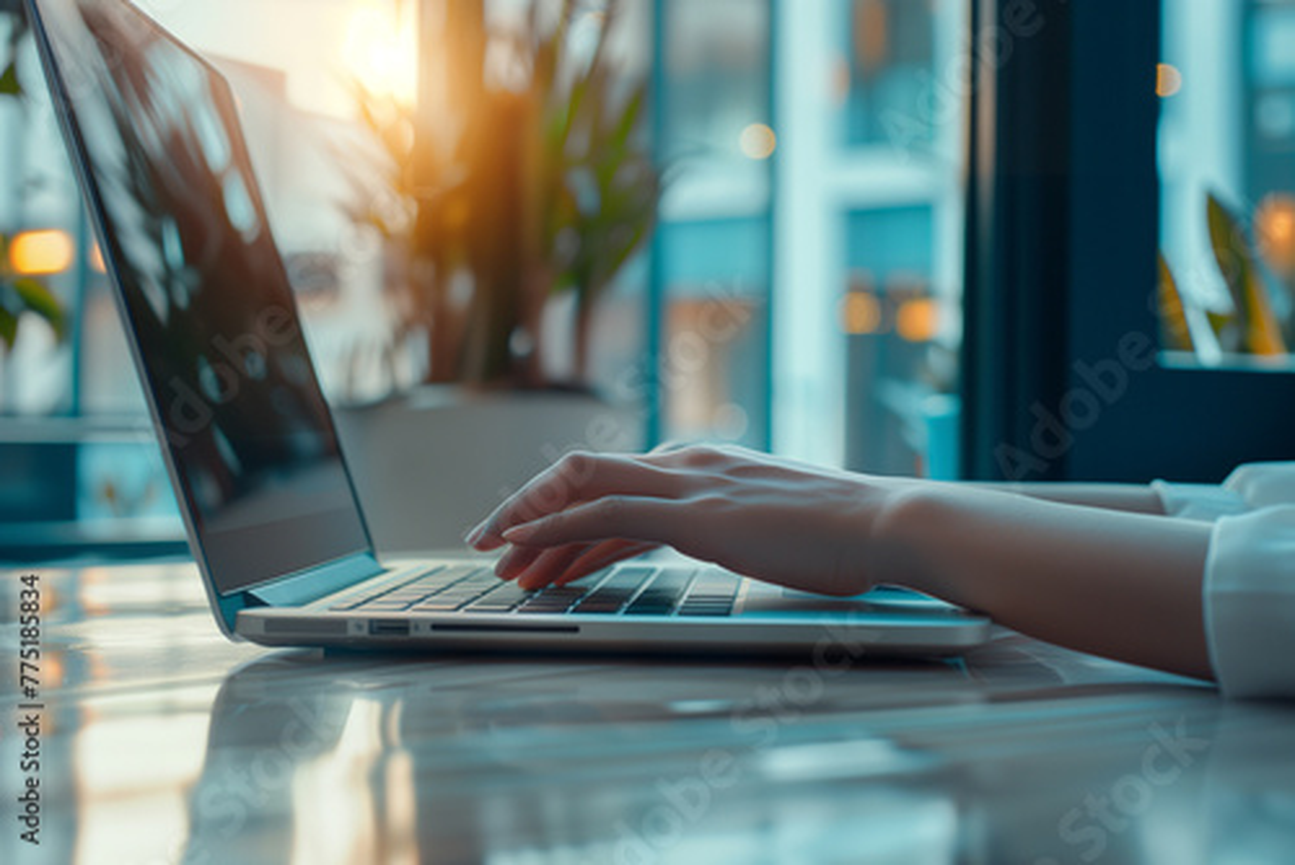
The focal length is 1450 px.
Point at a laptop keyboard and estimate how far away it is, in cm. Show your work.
Position in the image: (552, 602)
Edges: (330, 607), (739, 586)
Apparent span = √((739 - 330)² + (607 - 586)²) = 410 px
Physical span ≈ 12.5 cm
Distance = focal length × physical span / apparent span = 1450 × 12.5 / 410 = 44.2 cm
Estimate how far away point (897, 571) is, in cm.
40.6
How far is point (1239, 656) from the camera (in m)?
0.36
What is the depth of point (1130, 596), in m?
0.37
